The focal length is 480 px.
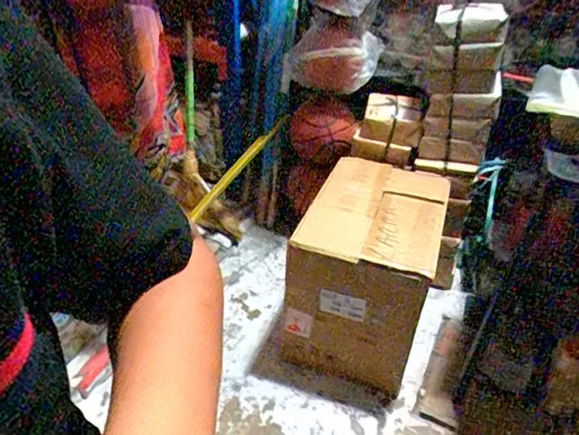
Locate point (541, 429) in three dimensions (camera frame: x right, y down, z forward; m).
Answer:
(0.620, 0.522, 1.189)

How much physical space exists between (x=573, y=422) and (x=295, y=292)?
0.742 m

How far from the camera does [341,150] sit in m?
1.682

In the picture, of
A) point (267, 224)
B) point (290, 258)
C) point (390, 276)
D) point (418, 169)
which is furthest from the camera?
point (267, 224)

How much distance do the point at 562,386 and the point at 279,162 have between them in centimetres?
117.6

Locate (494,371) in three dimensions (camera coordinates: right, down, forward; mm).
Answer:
(558, 418, 1312)

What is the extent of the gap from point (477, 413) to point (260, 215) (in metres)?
1.128

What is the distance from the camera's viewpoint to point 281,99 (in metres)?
1.730

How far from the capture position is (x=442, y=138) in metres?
1.499

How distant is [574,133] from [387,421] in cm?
83.1

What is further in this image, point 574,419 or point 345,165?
point 345,165

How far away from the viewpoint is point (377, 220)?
4.209 ft

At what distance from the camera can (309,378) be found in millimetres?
1411

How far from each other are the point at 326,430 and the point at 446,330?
0.526 m

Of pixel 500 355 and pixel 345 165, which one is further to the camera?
pixel 345 165

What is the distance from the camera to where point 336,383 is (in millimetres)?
1377

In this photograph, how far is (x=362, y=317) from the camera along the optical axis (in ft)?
3.938

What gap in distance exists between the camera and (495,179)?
1.430 meters

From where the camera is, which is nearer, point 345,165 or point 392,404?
point 392,404

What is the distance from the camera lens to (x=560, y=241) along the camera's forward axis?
132.8 cm

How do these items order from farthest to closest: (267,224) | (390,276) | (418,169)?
(267,224) → (418,169) → (390,276)

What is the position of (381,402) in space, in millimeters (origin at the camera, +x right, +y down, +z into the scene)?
(254, 511, 1334)

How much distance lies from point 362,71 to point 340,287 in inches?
28.21
